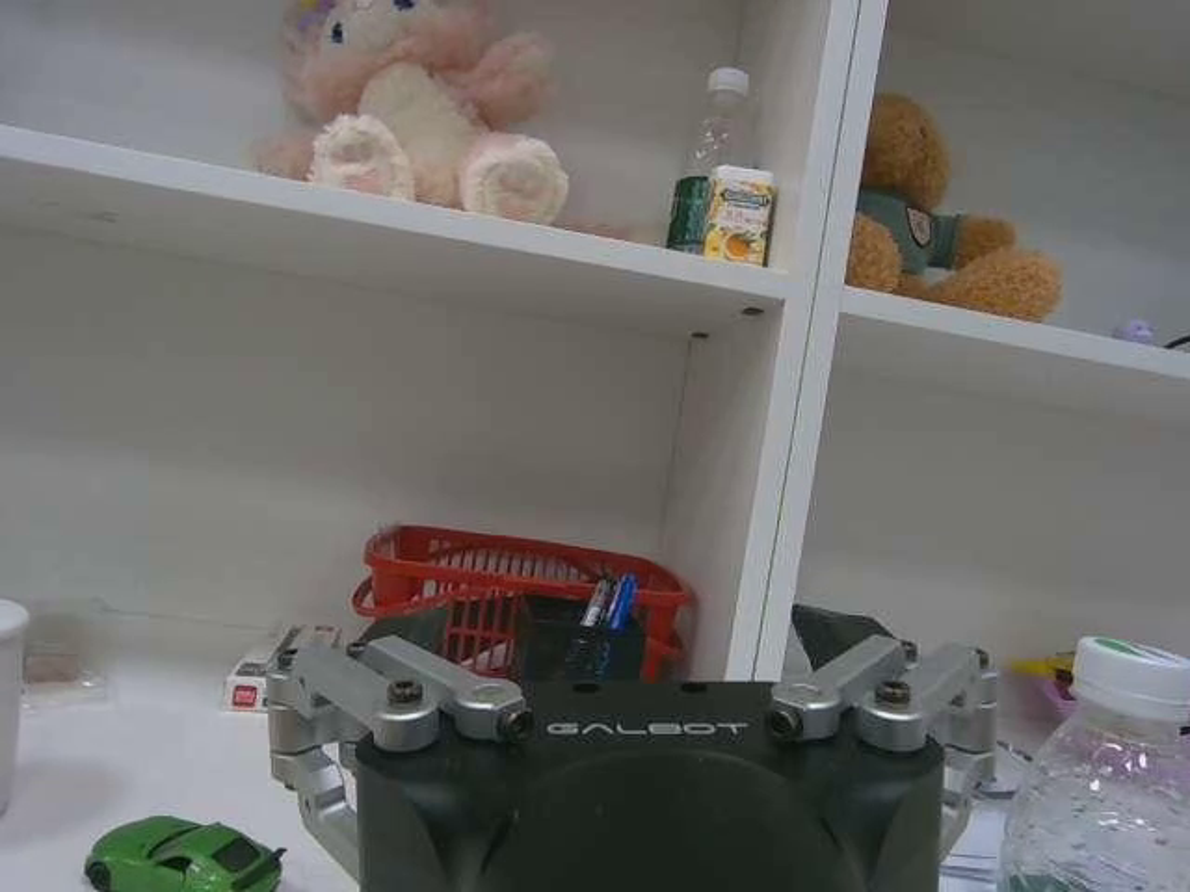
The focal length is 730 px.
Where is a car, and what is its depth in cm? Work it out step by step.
Pixel: (183, 855)
Opposite edges: (90, 853), (283, 853)
Apparent span = 283 - 90 = 193 px
Physical span ≈ 7.8 cm
Distance = focal length × physical span / apparent span = 730 × 7.8 / 193 = 29.5 cm
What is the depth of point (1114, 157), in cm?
75.7
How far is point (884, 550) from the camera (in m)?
0.744
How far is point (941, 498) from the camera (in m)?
0.749
